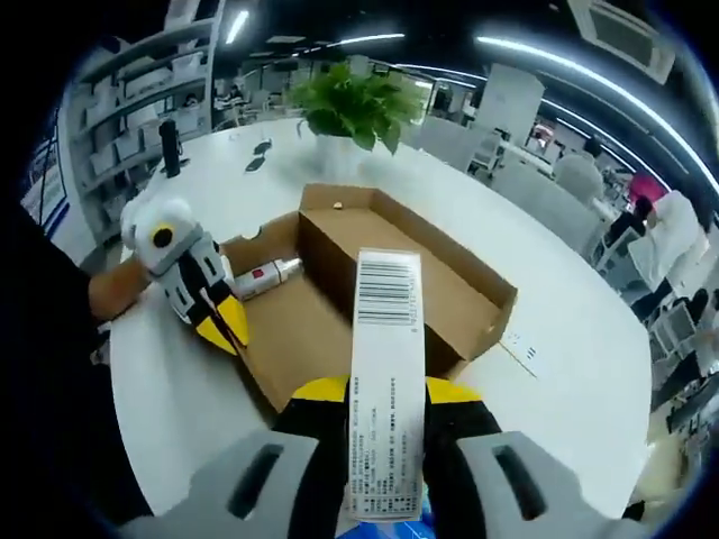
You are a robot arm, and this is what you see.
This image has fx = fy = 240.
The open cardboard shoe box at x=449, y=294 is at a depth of 29.7 centimeters.
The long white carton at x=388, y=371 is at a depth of 8.8 centimeters.
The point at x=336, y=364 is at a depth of 27.4 centimeters.
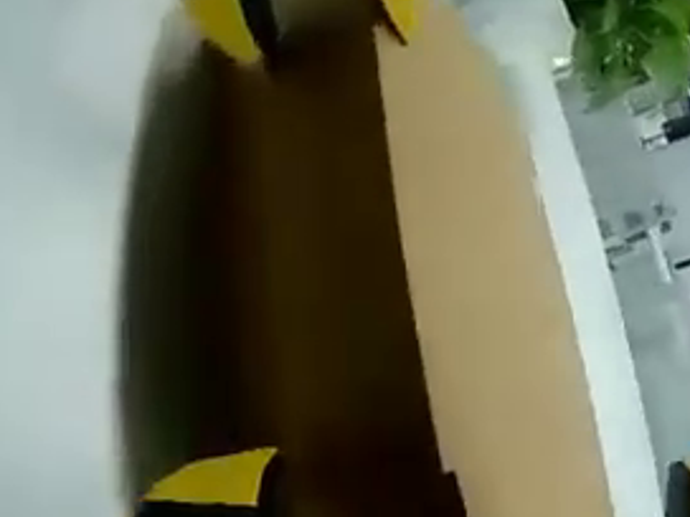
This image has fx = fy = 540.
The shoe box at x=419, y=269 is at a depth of 13.2 centimeters.
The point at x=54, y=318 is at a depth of 14.7 centimeters.
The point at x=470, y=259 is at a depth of 16.0 centimeters.
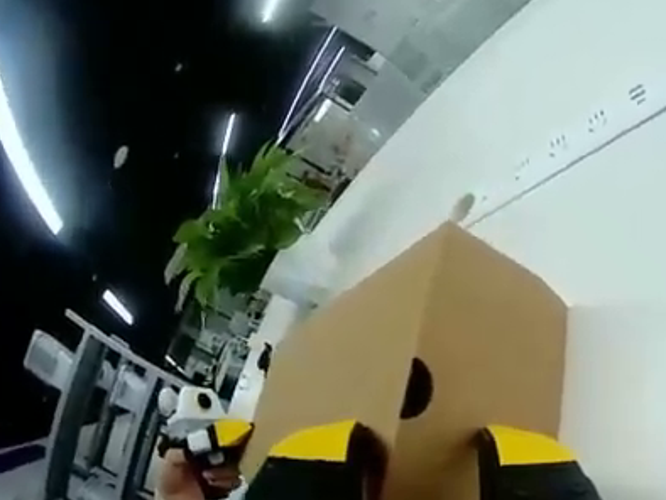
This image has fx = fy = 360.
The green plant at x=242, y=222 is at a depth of 67.0 centimeters.
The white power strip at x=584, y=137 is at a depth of 22.1 centimeters.
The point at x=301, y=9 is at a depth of 456.8 centimeters.
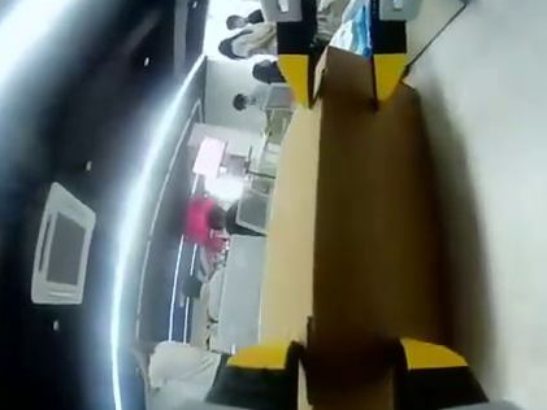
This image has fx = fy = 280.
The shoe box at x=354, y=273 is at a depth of 12.7 centimeters.
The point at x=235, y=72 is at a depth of 510.4 centimeters.
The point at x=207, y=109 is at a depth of 606.2 centimeters.
